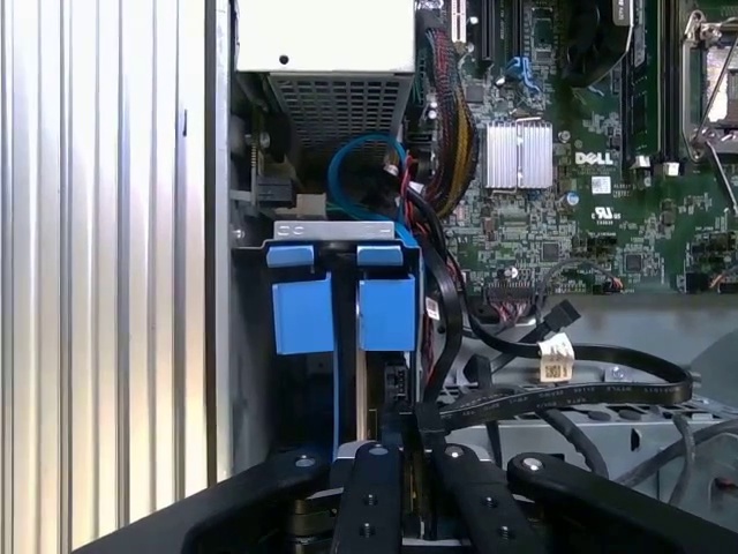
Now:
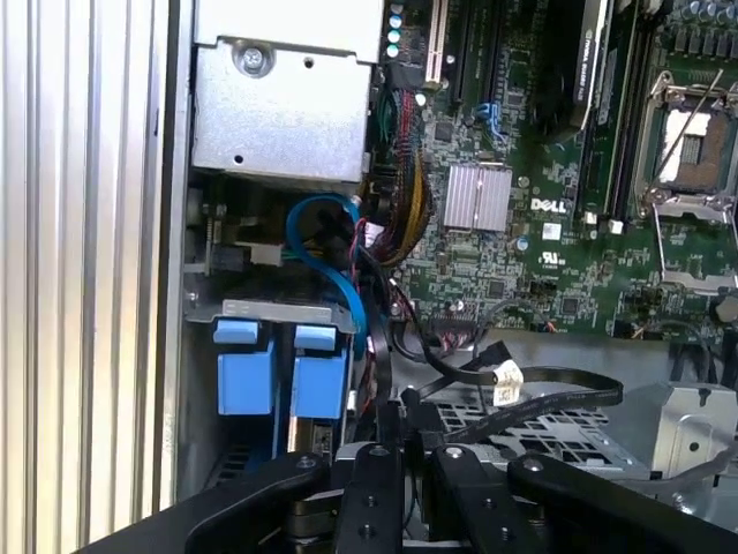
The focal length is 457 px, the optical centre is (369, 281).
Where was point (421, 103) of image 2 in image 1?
hidden
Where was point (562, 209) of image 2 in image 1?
[608, 161]
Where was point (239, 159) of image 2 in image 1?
[284, 60]
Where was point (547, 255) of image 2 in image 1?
[600, 210]
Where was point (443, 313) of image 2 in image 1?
[497, 282]
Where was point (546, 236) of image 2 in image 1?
[595, 190]
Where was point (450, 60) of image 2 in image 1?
[474, 21]
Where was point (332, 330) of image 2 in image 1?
[397, 248]
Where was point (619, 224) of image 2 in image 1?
[675, 165]
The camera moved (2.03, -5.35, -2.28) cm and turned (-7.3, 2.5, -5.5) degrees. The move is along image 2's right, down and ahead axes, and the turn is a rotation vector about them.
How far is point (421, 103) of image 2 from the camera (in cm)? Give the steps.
Same point in image 1: hidden, so can't triangulate
Depth ≈ 30.1 cm
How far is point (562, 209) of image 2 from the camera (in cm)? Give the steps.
Same point in image 1: (608, 161)
Lens distortion: small
Without the rotation = (608, 161) rotated by (7.3, -2.5, 5.5) degrees = (605, 123)
Shift in y = 123 − 209 = -86 px
Pixels from centre = 123 − 281 = -158 px
Depth = (focal length × move down − pixels from centre × move ahead) / shift = (457 × (-5.35) − (-158) × (-2.28)) / (-86) = (-2444.95 − 360.24) / (-86) = -2805.19 / (-86) = 32.6 cm
